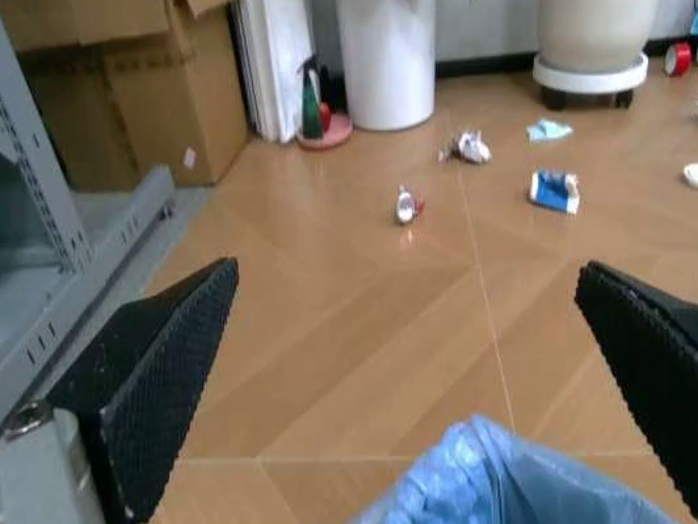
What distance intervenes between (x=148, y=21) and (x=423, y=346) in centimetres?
101.0

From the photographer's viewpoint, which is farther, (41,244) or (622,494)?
(41,244)

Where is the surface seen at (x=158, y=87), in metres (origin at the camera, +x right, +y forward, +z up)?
(-0.563, 1.291, 0.387)

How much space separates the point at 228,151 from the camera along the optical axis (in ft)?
4.93

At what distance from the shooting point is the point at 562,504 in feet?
0.99

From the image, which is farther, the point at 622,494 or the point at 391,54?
the point at 391,54

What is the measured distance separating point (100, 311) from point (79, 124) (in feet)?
2.16

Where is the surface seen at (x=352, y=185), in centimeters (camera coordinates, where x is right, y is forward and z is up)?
(1.2, 128.0, 17.1)

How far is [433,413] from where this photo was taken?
2.152 feet

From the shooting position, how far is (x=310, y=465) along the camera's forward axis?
621mm

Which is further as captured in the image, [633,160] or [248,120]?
[248,120]

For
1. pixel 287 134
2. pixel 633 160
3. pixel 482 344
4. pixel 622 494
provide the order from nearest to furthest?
pixel 622 494 < pixel 482 344 < pixel 633 160 < pixel 287 134

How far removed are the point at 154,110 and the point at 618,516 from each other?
138.4 centimetres

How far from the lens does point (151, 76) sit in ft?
4.21

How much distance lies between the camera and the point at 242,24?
147.0 centimetres

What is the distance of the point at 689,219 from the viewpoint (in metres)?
0.93

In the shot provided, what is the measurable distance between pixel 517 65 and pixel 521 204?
106.6cm

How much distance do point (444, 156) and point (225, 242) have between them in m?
0.69

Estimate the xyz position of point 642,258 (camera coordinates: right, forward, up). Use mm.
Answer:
(620, 857, 6)

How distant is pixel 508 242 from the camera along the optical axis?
0.97 meters

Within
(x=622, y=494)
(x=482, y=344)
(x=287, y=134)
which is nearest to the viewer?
(x=622, y=494)

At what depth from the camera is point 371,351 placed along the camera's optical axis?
77.4 centimetres

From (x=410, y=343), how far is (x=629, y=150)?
921mm
